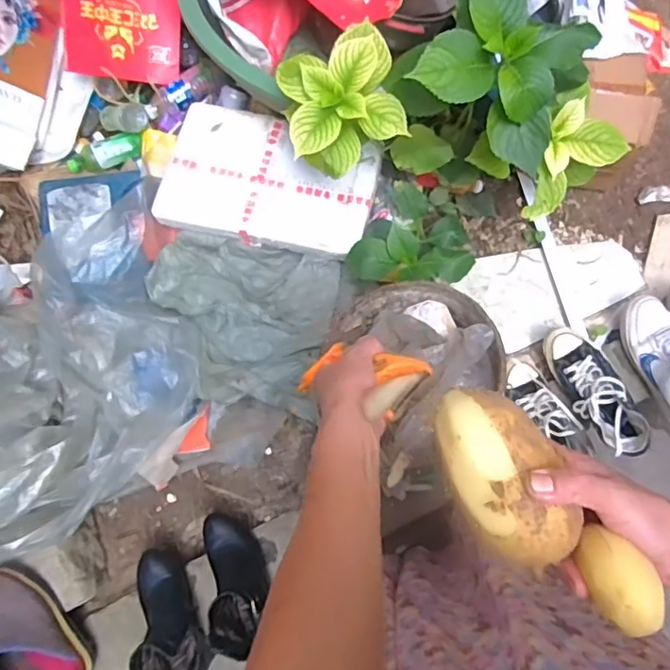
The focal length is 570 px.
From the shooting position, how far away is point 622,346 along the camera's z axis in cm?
109.6

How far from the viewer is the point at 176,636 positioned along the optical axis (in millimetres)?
1005

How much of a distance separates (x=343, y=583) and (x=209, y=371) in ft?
2.759

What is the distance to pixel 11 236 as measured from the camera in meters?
1.328

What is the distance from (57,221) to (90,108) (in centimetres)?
26.5

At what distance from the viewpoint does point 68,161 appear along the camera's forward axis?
4.237 ft

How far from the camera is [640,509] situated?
0.367 metres

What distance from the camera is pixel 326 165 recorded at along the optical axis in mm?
965

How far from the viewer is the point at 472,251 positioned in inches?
48.21

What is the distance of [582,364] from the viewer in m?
1.053

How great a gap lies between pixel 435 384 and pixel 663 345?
48.3 cm

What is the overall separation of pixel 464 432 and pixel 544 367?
0.785m

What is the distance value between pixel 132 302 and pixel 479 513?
1025 mm

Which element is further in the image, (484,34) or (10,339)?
(10,339)

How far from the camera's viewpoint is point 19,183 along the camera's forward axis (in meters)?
1.340

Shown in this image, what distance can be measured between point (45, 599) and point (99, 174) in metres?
0.838

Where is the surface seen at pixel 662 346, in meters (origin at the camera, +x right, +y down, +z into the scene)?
(0.610, 0.022, 1.022)

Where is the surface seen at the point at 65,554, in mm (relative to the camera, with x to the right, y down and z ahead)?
(-464, 378, 1070)

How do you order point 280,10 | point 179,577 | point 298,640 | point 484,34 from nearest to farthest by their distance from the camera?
point 298,640 < point 484,34 < point 179,577 < point 280,10

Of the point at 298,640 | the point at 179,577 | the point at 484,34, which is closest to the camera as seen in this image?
the point at 298,640

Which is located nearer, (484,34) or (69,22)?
(484,34)

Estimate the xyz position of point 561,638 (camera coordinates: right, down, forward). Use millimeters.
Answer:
(198, 263, 504)

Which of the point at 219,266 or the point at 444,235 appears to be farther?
the point at 219,266
